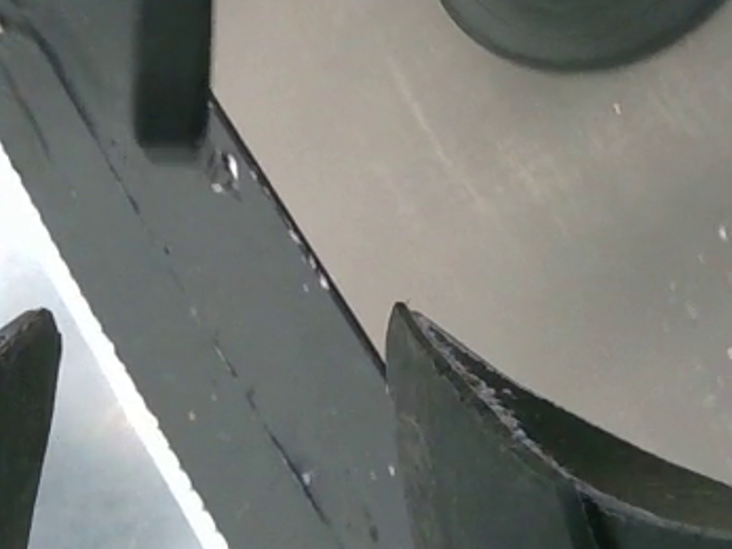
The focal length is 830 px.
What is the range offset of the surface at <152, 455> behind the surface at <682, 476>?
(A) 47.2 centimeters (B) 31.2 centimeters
(B) 31.2 centimeters
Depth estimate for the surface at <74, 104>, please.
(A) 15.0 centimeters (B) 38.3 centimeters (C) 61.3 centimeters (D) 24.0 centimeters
(B) 38.3 centimeters
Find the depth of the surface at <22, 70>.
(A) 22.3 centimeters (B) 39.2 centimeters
(B) 39.2 centimeters
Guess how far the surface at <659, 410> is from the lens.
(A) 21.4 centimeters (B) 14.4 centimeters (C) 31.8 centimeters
(C) 31.8 centimeters
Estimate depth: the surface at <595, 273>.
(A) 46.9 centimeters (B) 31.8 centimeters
(B) 31.8 centimeters
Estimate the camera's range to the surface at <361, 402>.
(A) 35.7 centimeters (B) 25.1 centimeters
(A) 35.7 centimeters
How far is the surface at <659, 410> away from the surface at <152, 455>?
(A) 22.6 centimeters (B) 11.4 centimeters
(A) 22.6 centimeters
